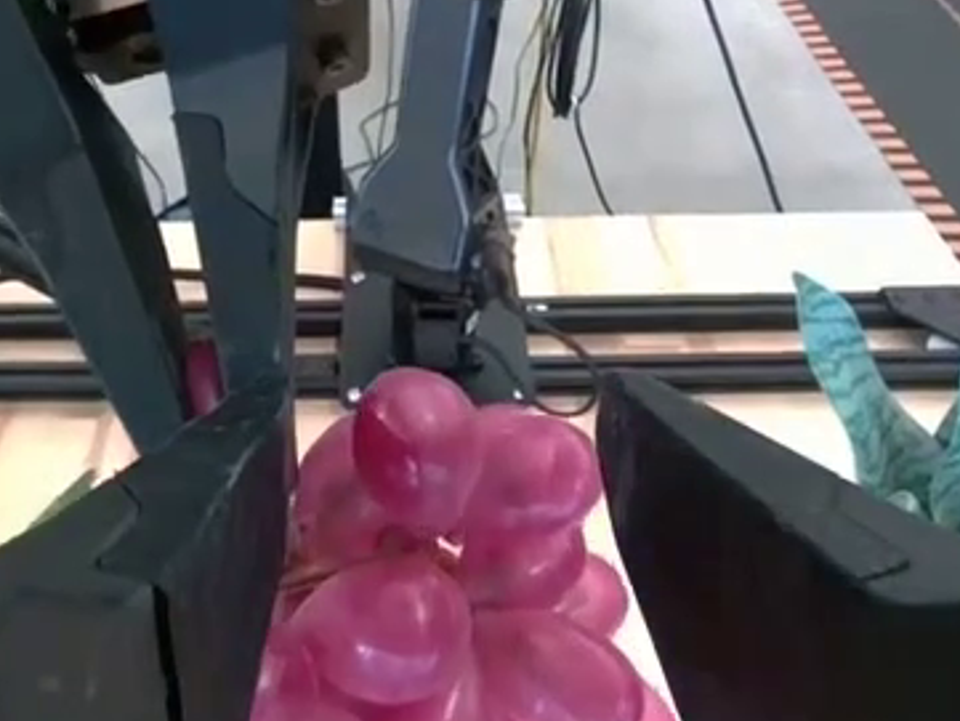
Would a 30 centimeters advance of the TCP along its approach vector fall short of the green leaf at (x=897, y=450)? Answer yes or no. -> No
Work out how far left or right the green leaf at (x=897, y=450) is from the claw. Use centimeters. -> Right by 21.2 centimeters
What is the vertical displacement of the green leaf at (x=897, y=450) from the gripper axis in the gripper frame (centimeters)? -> Down by 14.3 centimeters
